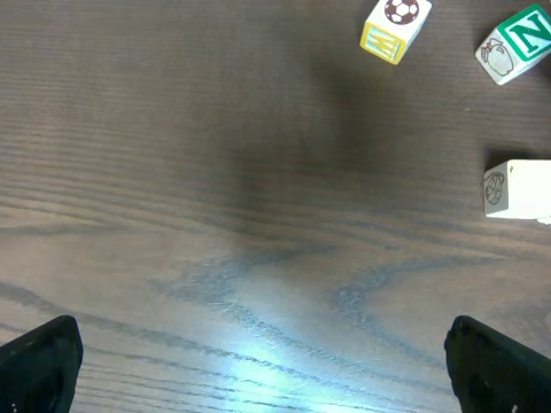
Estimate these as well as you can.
- How far left or right should I steer the arm to line up with the soccer-ball cube at (406,16)? Round it.
- Right by 9 centimetres.
- left or right of the jaws: the plain cube at (524,182)
- Right.
- After a 9 centimetres push forward along its pointing axis, is the end effector still shy of the soccer-ball cube at (406,16)?
- Yes.
- Approach-axis distance from fingertips to the plain cube at (524,182), please. Round it.
- 12 centimetres.
